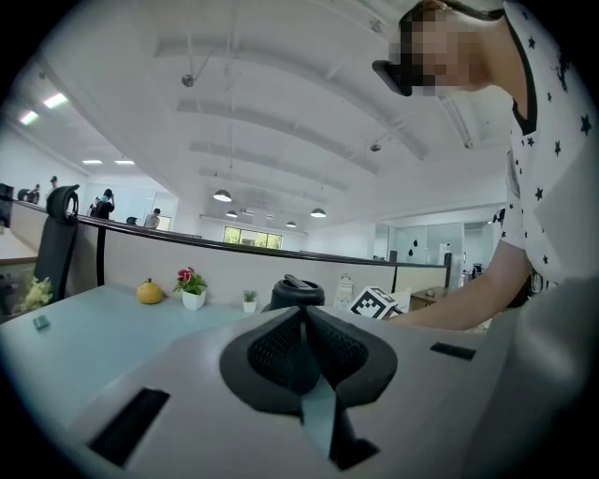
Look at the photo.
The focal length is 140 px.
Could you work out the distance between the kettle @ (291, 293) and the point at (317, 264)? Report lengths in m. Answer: 0.5 meters
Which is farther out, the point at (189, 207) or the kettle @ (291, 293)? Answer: The point at (189, 207)
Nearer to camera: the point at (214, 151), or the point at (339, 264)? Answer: The point at (339, 264)
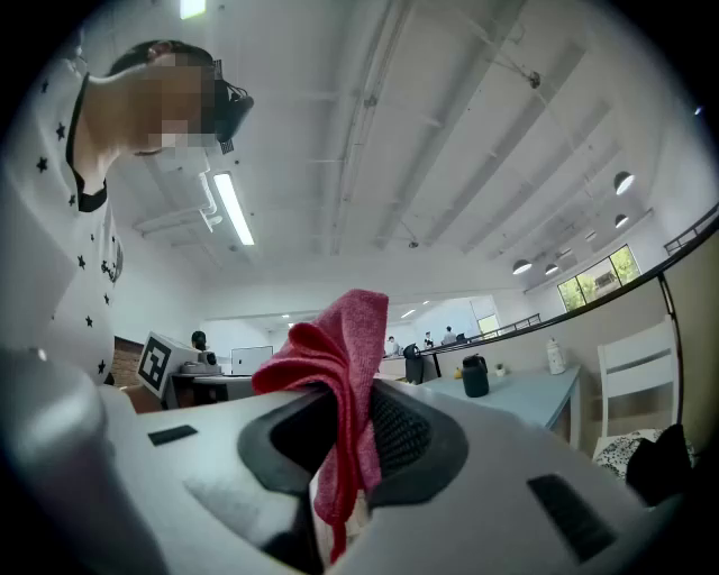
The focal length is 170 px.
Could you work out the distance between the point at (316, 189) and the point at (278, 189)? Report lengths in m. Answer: 0.6 meters
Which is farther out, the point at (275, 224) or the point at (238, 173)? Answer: The point at (275, 224)
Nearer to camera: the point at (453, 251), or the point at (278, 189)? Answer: The point at (278, 189)
